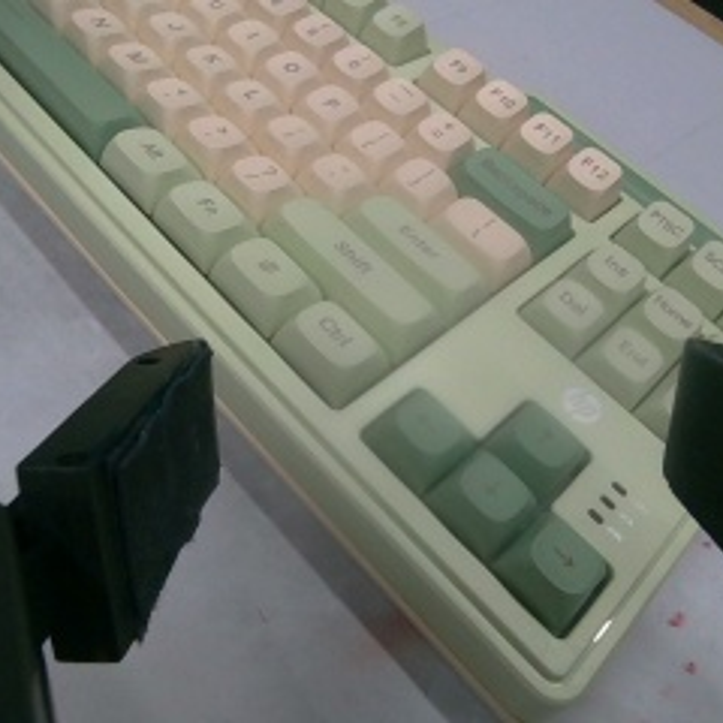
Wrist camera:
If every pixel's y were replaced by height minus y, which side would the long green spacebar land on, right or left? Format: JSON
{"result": "left"}
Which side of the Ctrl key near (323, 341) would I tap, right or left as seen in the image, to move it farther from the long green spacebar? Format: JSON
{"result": "left"}
